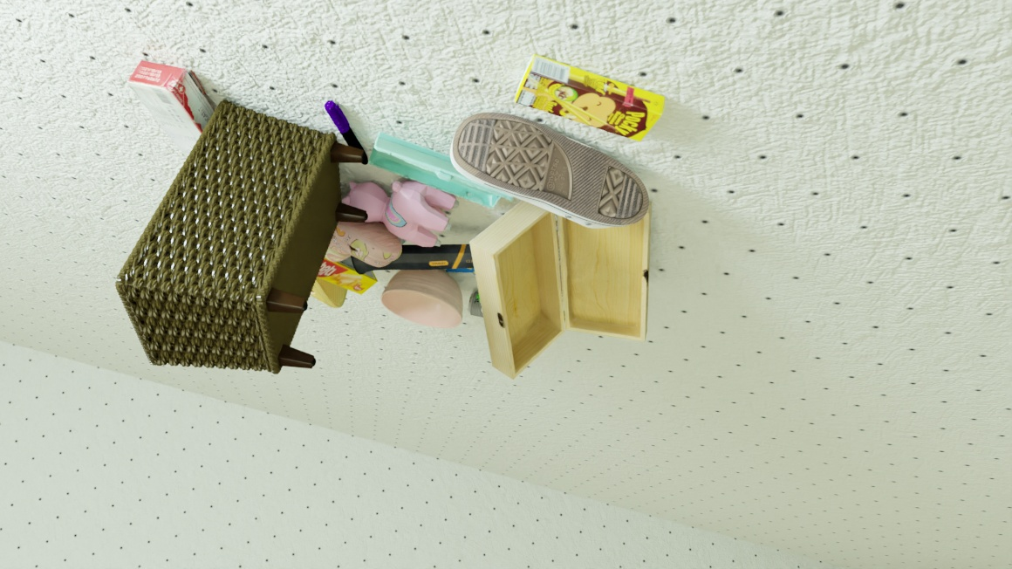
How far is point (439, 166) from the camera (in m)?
1.018
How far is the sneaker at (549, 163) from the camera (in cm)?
97.8
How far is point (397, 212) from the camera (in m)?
1.120
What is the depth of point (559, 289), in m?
1.067
